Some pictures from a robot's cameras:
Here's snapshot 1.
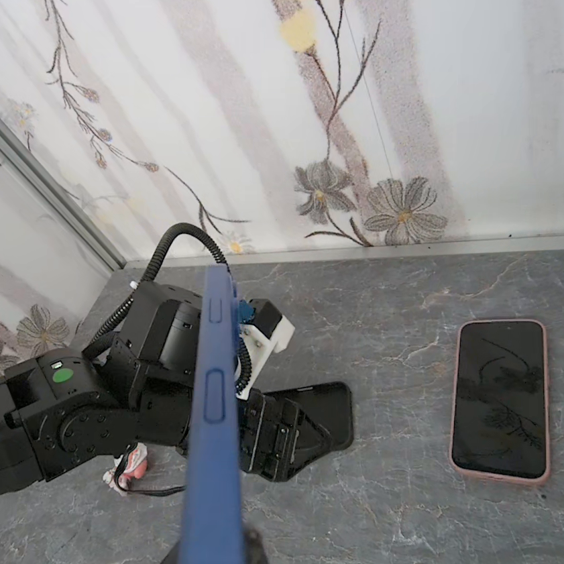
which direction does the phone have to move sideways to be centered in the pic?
left

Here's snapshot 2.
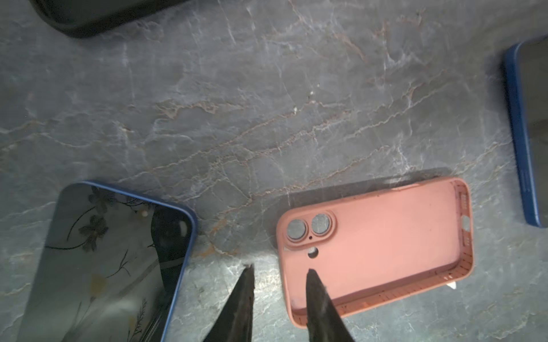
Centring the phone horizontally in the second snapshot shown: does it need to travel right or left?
right

